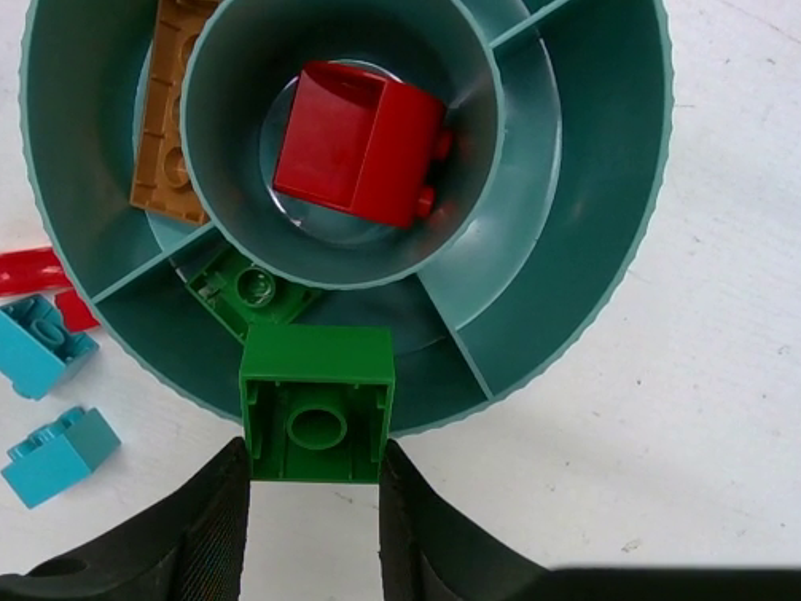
In this photo, which edge of the blue brick near <24, 343> faces toward the red lego near <363, 137>: right or left?
Answer:
right
For the shortest reach from an image edge to the blue brick near <24, 343>, should the arm enter from the right or left edge?
Answer:
left
